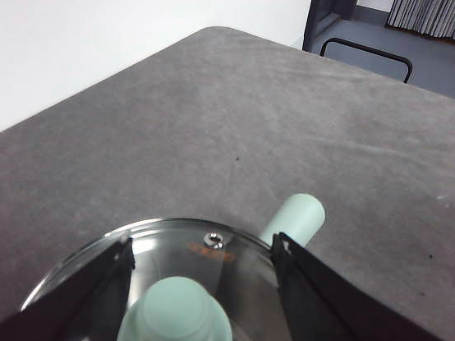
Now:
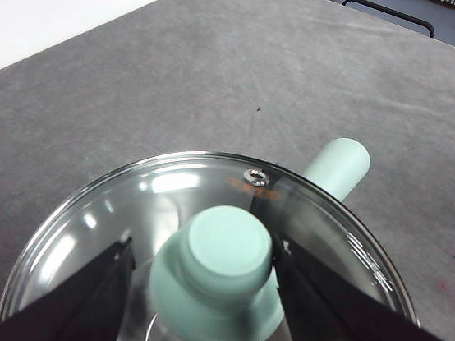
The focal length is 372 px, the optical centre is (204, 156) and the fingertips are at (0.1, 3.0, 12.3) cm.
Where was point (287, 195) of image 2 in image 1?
[241, 255]
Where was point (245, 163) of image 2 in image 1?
[207, 227]
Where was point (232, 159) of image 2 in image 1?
[195, 224]
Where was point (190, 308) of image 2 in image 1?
out of view
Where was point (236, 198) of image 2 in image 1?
[197, 261]
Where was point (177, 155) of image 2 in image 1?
[151, 222]
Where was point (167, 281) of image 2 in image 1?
out of view
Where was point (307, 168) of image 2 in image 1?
[271, 220]
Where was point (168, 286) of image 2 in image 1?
out of view
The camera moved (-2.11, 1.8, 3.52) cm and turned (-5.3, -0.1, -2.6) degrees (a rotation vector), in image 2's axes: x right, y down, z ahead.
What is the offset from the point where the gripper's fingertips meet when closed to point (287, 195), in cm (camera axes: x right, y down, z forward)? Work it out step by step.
In image 1: (241, 255)
Lens distortion: small
Without the rotation = (241, 255) rotated by (5.3, 0.1, 2.6) degrees = (237, 221)
Shift in x = 237 - 287 = -50 px
Pixels from centre = 237 - 204 = 33 px
Depth = (focal length * move right - pixels from centre * move ahead) / shift = (372 * (-2.11) - 33 * 3.52) / (-50) = (-784.92 - 116.16) / (-50) = -901.08 / (-50) = 18.0 cm
Right of the camera = (x - centre x) * depth / focal length = (287 - 204) * 18.0 / 372 = 4.0 cm
Down from the camera = (y - centre y) * depth / focal length = (195 - 156) * 18.0 / 372 = 1.9 cm
From the fingertips = (right, down, depth) - fingertips = (4.0, 1.9, 18.0) - (0.1, 3.0, 12.3) = (3.9, -1.1, 5.7) cm
Between the fingers? no
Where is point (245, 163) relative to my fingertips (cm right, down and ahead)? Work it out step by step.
In image 1: (207, 227)
Lens distortion: small
Without the rotation = (207, 227) rotated by (5.3, 0.1, 2.6) degrees = (205, 192)
Shift in x = 205 - 245 = -40 px
Pixels from centre = 205 - 204 = 1 px
Depth = (focal length * move right - pixels from centre * move ahead) / shift = (372 * (-2.11) - 1 * 3.52) / (-40) = (-784.92 - 3.52) / (-40) = -788.44 / (-40) = 19.7 cm
Right of the camera = (x - centre x) * depth / focal length = (245 - 204) * 19.7 / 372 = 2.2 cm
Down from the camera = (y - centre y) * depth / focal length = (163 - 156) * 19.7 / 372 = 0.4 cm
From the fingertips = (right, down, depth) - fingertips = (2.2, 0.4, 19.7) - (0.1, 3.0, 12.3) = (2.1, -2.6, 7.4) cm
Between the fingers? no
